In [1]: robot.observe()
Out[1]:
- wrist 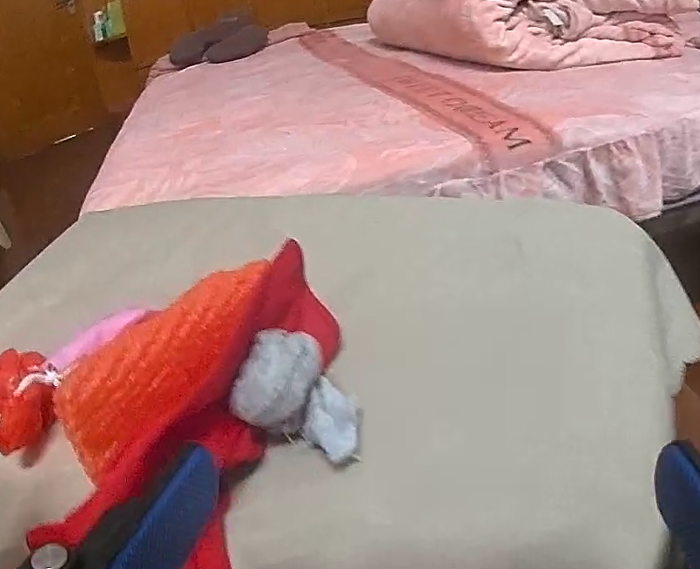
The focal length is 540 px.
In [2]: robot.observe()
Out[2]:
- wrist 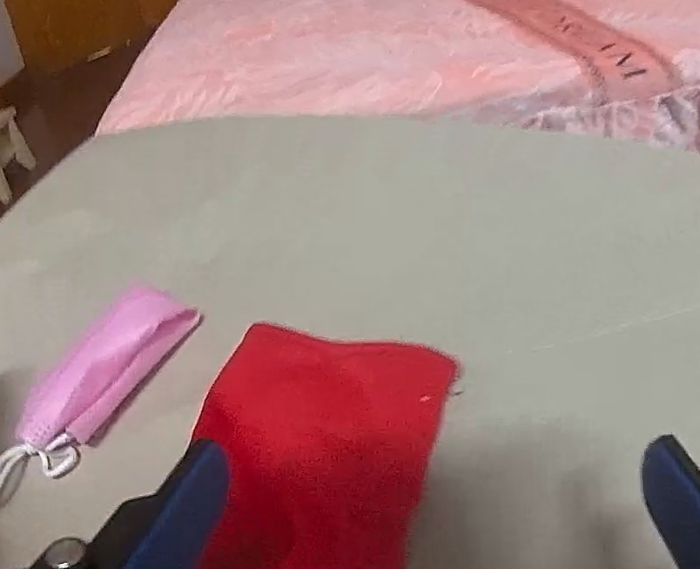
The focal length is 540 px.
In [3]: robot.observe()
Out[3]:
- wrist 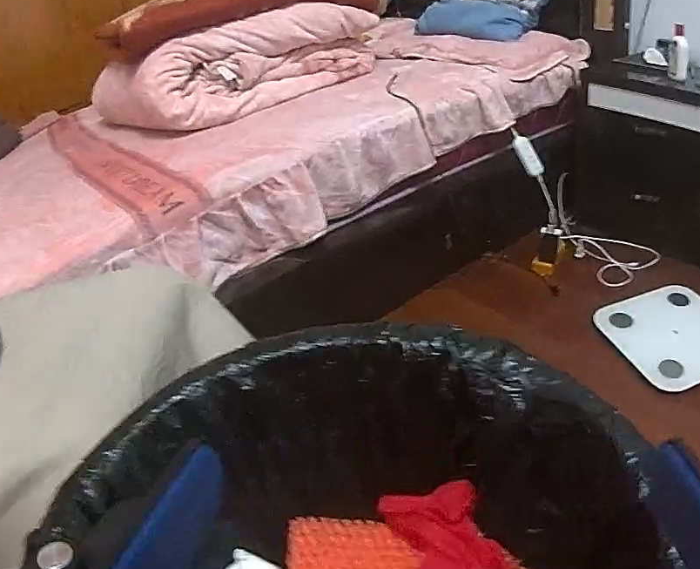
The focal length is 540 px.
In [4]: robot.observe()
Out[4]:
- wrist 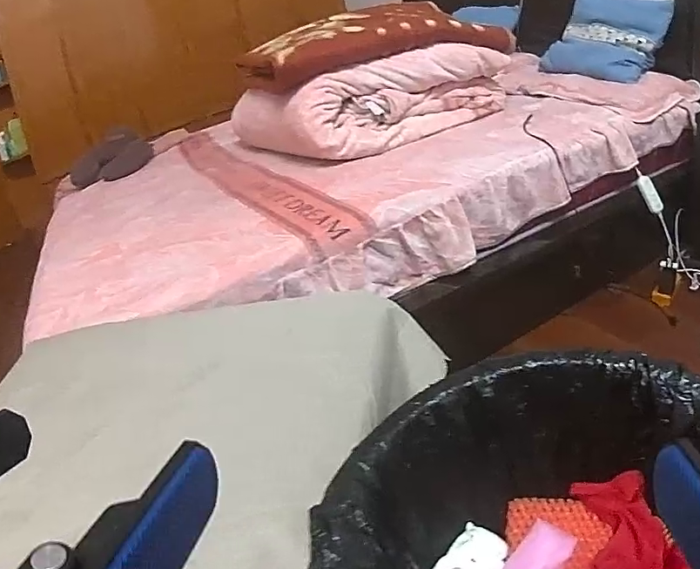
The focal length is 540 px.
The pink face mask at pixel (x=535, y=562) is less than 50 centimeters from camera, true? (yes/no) Yes.
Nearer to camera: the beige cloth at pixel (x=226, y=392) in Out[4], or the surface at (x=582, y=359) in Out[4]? Pretty sure it's the surface at (x=582, y=359) in Out[4].
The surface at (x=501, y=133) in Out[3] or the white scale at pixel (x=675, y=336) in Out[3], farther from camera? The surface at (x=501, y=133) in Out[3] is the farther one.
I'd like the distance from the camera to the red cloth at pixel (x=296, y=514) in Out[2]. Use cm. I'd estimate 14.3 centimeters.
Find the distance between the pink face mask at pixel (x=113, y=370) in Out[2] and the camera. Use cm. Looks like 19.1 centimeters.
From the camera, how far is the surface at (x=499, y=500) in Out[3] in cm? The depth is 30.9 centimeters.
